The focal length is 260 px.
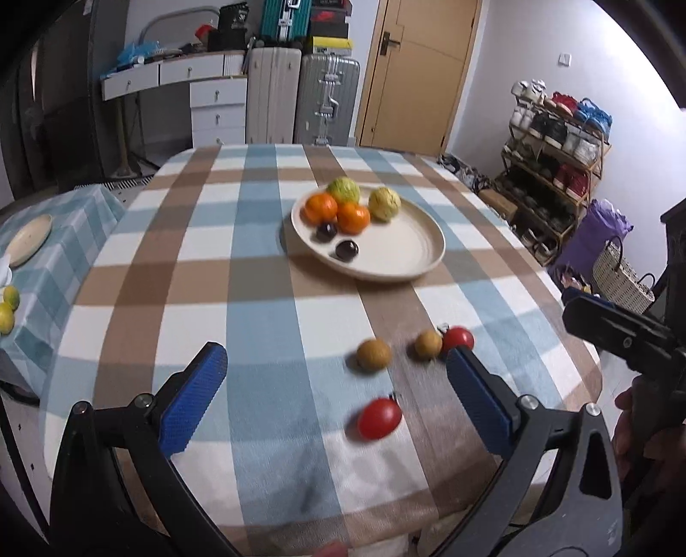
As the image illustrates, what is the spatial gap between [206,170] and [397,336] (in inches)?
20.45

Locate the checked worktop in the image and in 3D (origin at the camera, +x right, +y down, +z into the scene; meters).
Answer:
(257, 300), at (-0.089, 0.036, 0.292)

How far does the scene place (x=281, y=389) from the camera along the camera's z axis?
0.729ft

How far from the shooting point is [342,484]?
16.3 centimetres

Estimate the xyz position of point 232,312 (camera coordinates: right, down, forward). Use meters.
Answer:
(-0.114, 0.047, 0.274)

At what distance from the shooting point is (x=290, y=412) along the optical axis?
0.681ft

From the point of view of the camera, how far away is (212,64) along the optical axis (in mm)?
1162

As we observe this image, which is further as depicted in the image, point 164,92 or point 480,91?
point 480,91

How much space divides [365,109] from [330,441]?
265.1 centimetres

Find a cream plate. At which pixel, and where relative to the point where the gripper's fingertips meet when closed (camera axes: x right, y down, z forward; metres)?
(412,257), offset (0.113, -0.052, 0.249)

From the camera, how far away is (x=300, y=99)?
57.13 inches

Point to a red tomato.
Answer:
(458, 339)

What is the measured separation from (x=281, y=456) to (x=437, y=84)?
120.83 inches

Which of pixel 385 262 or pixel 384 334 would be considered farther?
pixel 385 262

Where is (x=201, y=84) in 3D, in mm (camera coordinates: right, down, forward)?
(-864, -1187, 1220)

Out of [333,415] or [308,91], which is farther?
[308,91]

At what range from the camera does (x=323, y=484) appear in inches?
6.38

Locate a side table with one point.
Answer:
(39, 257)

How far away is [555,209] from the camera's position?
1.357 m

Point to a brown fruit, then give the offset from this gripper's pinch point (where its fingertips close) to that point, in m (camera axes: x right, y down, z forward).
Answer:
(374, 354), offset (0.036, 0.043, 0.102)

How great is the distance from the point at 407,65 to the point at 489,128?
1.039 m

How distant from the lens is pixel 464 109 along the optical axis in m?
2.354

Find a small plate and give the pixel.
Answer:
[28, 234]
